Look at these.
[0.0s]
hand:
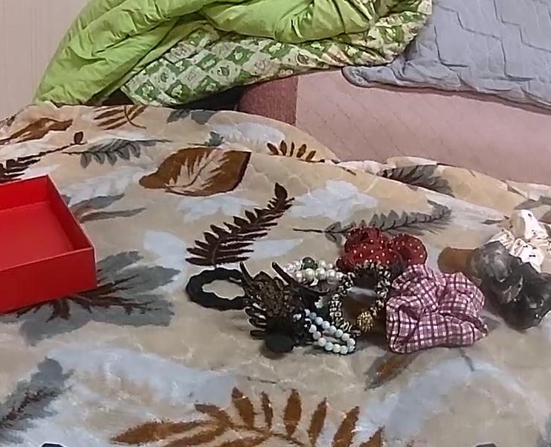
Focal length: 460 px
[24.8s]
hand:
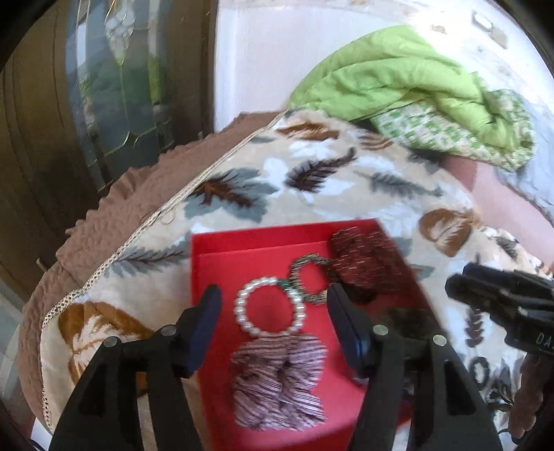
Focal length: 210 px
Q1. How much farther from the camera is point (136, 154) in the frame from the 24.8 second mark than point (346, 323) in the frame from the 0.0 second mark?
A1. 0.236 m.

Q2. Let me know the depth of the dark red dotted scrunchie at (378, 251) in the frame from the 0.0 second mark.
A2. 0.390 m.

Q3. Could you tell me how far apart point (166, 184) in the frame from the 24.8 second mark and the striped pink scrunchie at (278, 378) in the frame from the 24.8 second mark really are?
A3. 0.306 m.

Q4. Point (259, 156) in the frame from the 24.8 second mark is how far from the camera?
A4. 0.372 m.

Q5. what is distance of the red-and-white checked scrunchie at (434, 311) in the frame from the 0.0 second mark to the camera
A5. 0.308 m.

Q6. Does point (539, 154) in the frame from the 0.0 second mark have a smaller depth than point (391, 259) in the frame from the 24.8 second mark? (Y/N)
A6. N.

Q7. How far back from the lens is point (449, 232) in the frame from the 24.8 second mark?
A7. 0.308 m.

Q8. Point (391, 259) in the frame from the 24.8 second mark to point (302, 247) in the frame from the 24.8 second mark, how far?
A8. 0.110 m.

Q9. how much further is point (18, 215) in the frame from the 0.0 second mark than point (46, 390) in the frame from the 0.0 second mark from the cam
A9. 0.241 m.

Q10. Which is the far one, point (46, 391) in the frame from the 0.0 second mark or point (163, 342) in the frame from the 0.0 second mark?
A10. Point (163, 342) in the frame from the 0.0 second mark.

